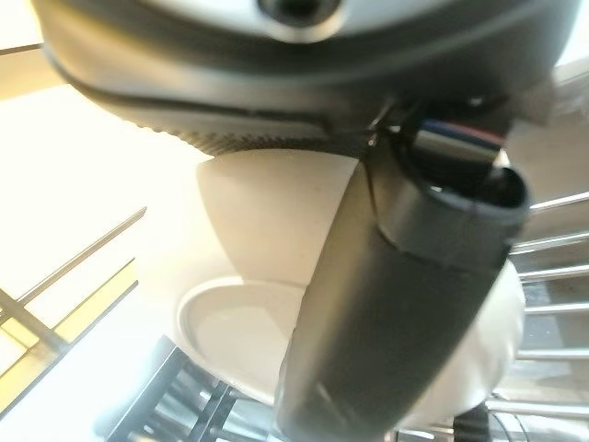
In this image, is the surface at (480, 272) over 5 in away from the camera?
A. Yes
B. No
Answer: B
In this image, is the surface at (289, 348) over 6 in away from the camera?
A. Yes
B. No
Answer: B
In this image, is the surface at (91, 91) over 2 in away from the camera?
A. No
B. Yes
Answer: B
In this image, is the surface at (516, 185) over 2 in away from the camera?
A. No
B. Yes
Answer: B
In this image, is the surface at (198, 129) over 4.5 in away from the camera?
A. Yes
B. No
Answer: B
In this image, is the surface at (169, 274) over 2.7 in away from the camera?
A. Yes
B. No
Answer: A
